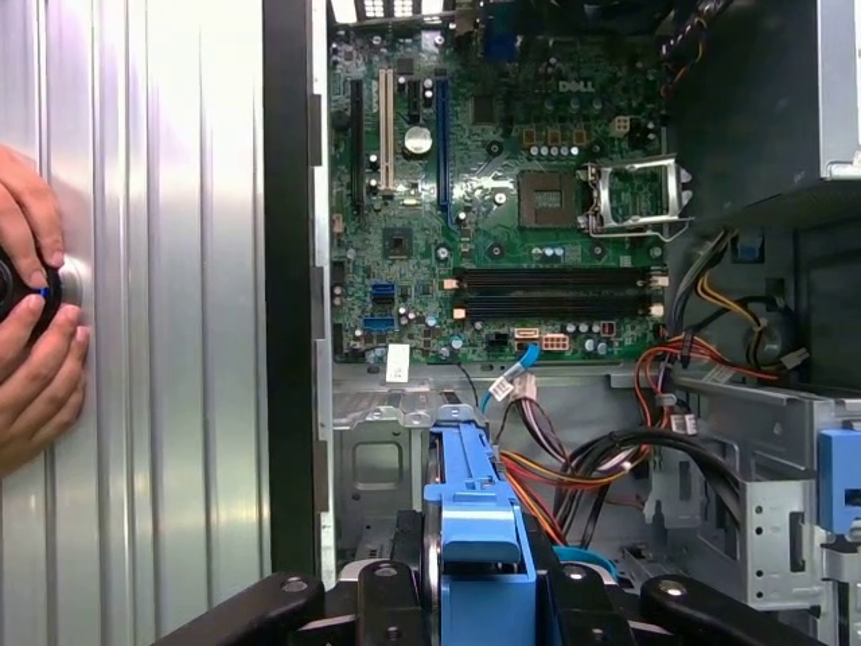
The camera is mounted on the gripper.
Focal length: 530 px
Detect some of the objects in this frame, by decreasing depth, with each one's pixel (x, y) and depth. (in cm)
1. green motherboard: [462, 194]; 38.7 cm
2. black ram slot: [484, 307]; 38.3 cm
3. black ram slot: [470, 279]; 38.1 cm
4. black ram slot: [357, 111]; 37.9 cm
5. blue plastic latch: [478, 508]; 13.5 cm

